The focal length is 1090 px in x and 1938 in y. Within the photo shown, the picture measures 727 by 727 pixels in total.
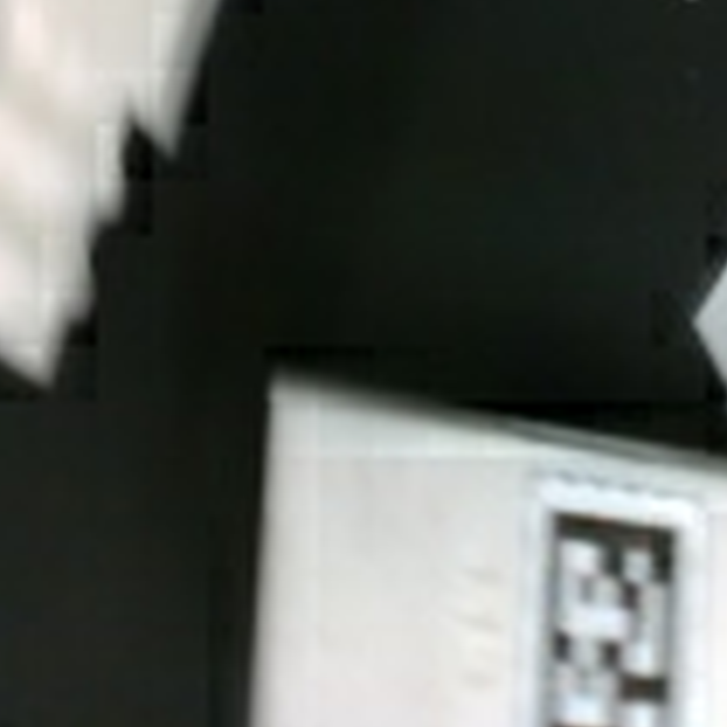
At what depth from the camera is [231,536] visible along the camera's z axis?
18.4 centimetres

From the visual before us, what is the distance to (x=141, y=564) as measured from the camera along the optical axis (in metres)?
0.183

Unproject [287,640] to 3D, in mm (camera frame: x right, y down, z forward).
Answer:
(-11, 22, 155)

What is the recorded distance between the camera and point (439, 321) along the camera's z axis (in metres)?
0.185

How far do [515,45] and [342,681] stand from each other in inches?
2.74

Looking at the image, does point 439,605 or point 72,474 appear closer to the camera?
point 439,605

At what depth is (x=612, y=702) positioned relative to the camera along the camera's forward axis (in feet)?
0.521

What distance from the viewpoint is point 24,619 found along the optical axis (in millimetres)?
183

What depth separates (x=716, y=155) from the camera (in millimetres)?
188

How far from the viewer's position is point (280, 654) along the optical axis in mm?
155

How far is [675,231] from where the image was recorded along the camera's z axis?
18.8 centimetres

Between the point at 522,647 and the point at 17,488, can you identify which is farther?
the point at 17,488

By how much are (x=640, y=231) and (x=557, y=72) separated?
2.1cm

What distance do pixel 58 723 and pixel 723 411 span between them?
11.6cm

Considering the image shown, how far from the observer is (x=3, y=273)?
0.158 metres

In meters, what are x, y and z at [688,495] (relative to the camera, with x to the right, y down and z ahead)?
(0.048, 0.011, 0.159)

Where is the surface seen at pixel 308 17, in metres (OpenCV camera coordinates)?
(-0.009, -0.033, 0.183)

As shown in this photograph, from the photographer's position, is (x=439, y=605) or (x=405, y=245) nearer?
(x=439, y=605)

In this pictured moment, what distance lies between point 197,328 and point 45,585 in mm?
33

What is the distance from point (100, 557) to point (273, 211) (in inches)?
1.67
